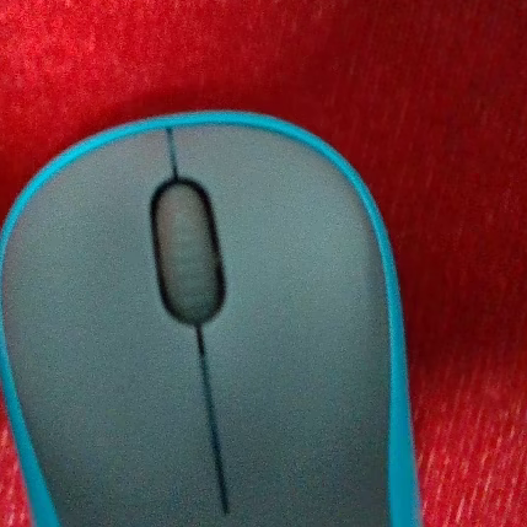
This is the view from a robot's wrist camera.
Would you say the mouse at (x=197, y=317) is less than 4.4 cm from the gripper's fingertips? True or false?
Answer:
True.
